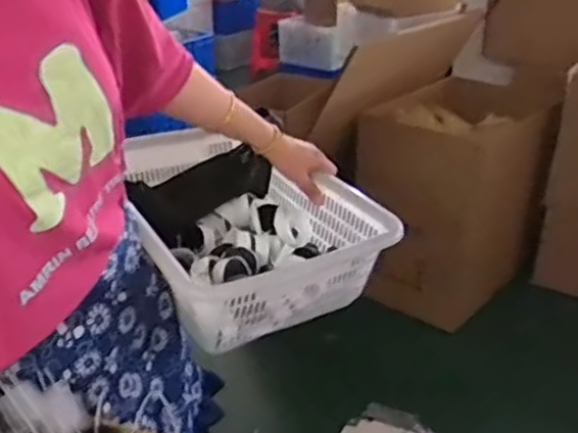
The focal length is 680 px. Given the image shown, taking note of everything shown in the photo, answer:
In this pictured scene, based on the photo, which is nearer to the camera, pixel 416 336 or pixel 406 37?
pixel 406 37

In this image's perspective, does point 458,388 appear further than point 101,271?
Yes

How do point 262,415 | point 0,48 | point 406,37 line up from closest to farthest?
point 0,48 < point 406,37 < point 262,415

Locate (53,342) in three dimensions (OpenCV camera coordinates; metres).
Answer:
(-0.227, 0.122, 0.659)

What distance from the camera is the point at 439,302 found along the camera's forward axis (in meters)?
2.153

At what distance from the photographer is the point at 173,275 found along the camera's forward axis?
75.1 centimetres

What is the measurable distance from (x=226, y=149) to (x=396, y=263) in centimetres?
119.8

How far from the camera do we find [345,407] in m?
2.347

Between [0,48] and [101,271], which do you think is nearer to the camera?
[0,48]

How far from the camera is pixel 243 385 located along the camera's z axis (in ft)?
7.710

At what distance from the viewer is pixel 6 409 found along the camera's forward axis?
605mm

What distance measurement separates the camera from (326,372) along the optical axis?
7.685ft

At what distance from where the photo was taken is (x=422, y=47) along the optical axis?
1683mm

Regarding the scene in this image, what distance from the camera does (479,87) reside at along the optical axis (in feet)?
7.049

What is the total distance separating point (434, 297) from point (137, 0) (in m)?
1.655

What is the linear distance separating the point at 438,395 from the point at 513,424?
24.9 centimetres

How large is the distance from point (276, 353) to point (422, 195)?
77.5 centimetres

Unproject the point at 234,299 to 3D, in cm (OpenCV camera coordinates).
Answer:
(-6.1, 9.4, 75.9)

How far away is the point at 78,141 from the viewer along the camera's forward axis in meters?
0.590

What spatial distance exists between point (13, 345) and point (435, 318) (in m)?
1.742

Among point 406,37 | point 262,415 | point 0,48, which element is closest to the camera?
point 0,48

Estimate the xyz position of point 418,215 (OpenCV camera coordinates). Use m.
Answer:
(0.399, -0.002, 2.074)

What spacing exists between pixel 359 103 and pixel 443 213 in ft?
1.378
